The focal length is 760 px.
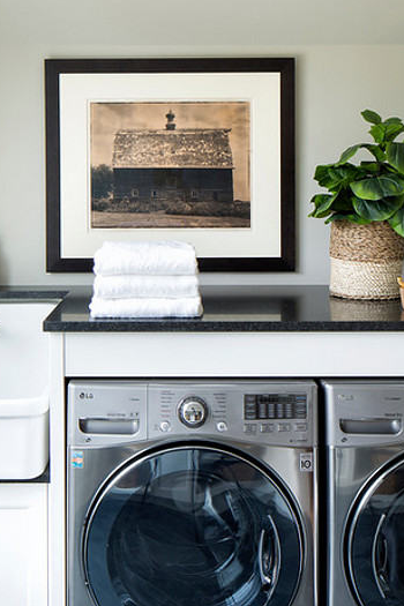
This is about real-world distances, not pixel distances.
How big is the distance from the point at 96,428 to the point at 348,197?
3.39 ft

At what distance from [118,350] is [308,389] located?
47 centimetres

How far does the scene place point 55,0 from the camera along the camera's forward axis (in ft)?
8.44

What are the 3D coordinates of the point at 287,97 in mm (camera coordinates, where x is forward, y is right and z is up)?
(2688, 299, 716)

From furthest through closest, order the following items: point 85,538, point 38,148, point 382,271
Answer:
1. point 38,148
2. point 382,271
3. point 85,538

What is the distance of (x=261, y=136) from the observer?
2696 mm

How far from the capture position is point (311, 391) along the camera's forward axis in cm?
185

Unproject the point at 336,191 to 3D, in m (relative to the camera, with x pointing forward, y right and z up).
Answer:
(2.26, 0.39, 0.33)

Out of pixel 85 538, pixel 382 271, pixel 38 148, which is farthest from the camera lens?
pixel 38 148

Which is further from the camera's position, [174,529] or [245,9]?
[245,9]

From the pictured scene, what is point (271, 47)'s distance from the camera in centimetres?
271

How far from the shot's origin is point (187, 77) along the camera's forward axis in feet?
8.78

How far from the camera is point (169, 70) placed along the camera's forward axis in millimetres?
2673

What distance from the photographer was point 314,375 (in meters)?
1.89

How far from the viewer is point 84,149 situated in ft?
8.78

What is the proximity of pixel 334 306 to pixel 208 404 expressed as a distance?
0.56 meters

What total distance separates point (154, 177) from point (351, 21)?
863 mm

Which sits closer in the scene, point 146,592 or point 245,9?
point 146,592

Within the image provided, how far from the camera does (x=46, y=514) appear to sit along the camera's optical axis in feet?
6.67

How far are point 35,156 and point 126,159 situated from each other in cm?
33

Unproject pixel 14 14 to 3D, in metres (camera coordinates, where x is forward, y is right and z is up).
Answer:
(2.60, -0.64, 0.98)

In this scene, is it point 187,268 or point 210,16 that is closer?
point 187,268

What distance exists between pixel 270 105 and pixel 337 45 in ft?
1.05
